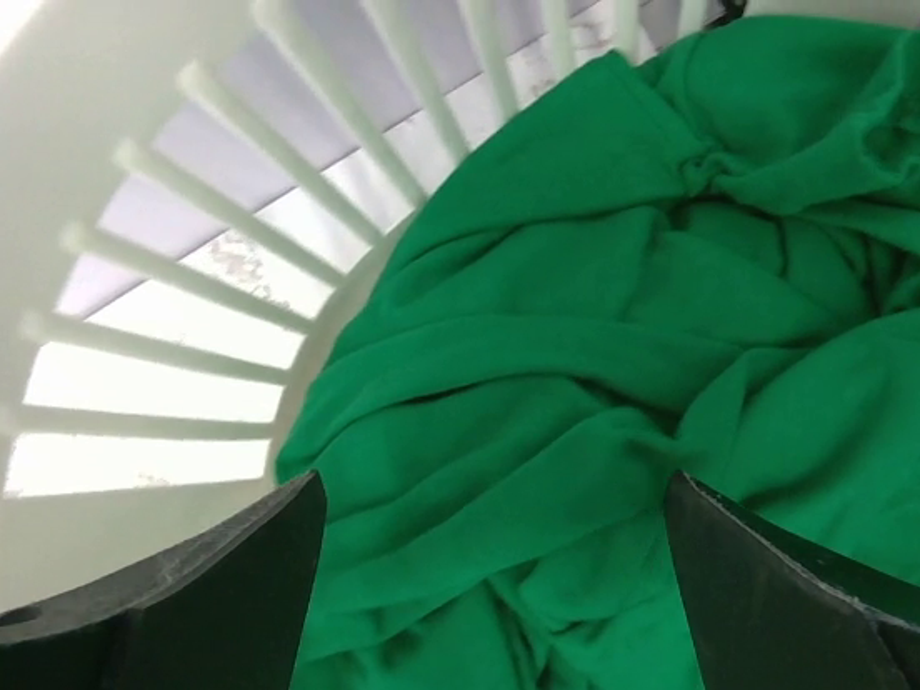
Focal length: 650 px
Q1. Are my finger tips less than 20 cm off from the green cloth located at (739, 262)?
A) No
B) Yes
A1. B

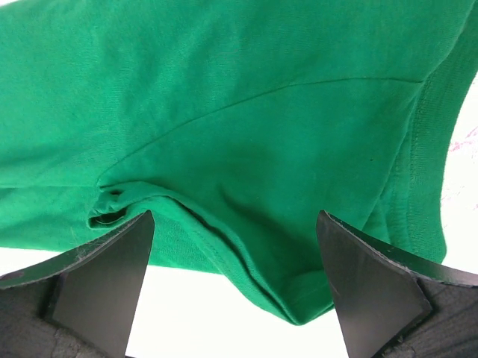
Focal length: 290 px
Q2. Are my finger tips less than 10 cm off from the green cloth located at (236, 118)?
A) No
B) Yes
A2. B

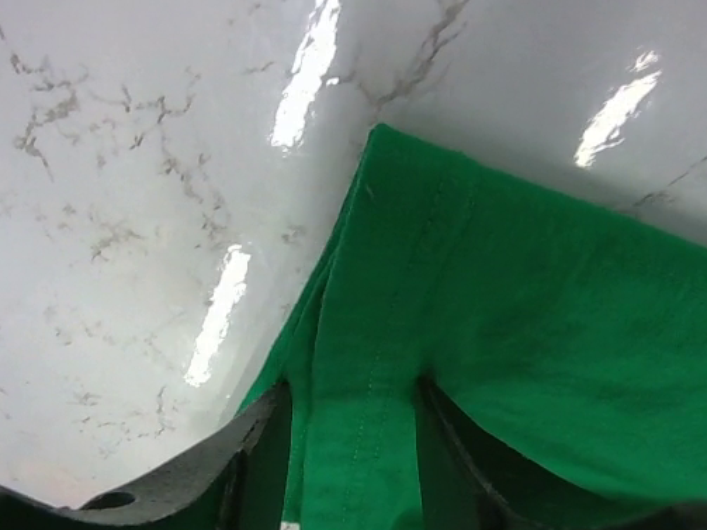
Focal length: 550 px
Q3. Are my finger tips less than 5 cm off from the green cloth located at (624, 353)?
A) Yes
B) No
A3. B

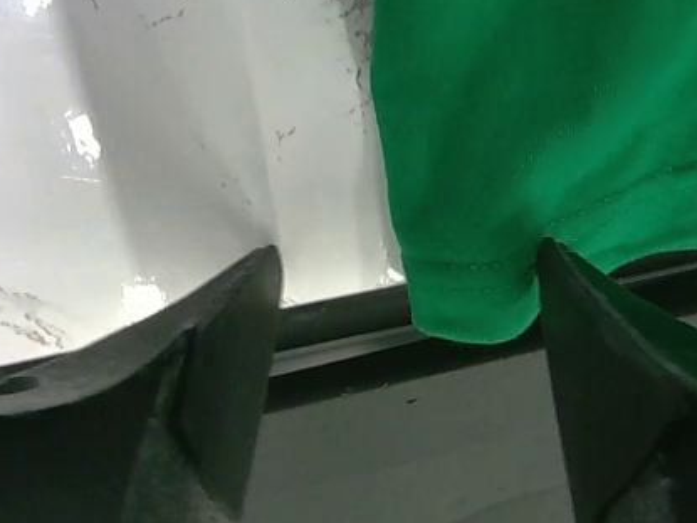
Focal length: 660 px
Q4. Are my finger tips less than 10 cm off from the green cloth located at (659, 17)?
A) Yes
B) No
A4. A

